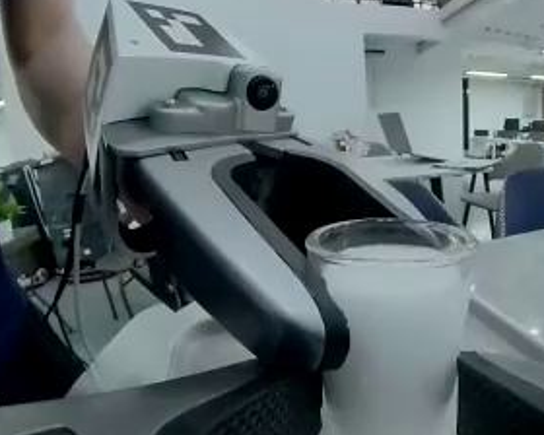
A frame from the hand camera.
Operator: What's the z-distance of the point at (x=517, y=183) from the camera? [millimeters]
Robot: Around 464 millimeters
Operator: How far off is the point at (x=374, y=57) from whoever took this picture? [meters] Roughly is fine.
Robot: Around 4.58 meters
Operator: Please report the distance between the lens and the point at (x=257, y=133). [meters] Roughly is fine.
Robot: Around 0.16 meters
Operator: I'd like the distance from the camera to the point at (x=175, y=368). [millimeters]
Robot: Around 253 millimeters
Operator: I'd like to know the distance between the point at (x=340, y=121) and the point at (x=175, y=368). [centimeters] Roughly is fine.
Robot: Around 283 centimeters
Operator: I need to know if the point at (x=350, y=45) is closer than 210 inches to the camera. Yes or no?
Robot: Yes
